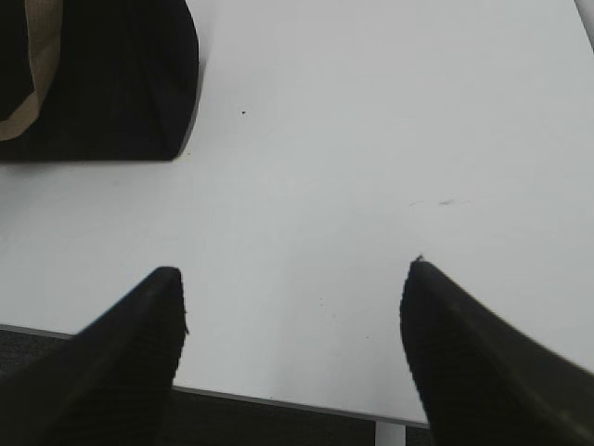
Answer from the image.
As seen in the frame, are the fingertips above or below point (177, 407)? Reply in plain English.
In the frame, the fingertips are above point (177, 407).

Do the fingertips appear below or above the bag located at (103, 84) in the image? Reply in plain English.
In the image, the fingertips are below the bag located at (103, 84).

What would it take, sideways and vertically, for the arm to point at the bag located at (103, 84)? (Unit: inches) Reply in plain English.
Needs 5.8 inches to the left and 0.4 inches up to point at the bag located at (103, 84).

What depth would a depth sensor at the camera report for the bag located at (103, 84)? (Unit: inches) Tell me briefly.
Somewhere near 14.4 inches.

